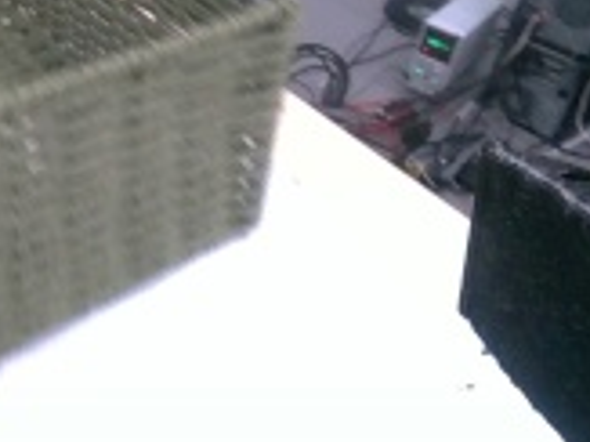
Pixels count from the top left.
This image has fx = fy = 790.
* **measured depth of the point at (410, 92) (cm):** 167.3
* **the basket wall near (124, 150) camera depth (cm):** 28.4
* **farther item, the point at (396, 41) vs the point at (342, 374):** point at (396, 41)
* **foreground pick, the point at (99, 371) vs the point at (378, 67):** point at (99, 371)
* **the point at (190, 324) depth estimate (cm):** 33.6
